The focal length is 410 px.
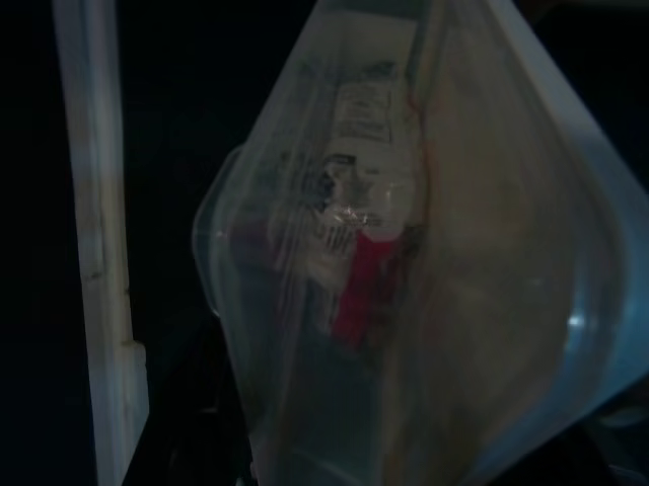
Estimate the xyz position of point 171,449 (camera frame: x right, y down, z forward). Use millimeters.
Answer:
(-23, 31, 62)

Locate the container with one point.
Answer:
(406,254)

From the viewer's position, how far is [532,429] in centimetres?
7.7

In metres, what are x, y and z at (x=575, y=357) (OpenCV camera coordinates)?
(0.060, 0.027, 0.097)

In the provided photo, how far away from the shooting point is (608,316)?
3.76 inches

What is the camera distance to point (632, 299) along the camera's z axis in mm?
93

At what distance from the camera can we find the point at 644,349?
0.305ft

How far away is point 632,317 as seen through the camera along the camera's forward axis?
0.092m

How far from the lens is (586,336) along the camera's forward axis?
0.098m

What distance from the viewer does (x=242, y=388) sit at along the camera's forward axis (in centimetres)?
7.7

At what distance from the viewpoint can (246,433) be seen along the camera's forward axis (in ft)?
0.251
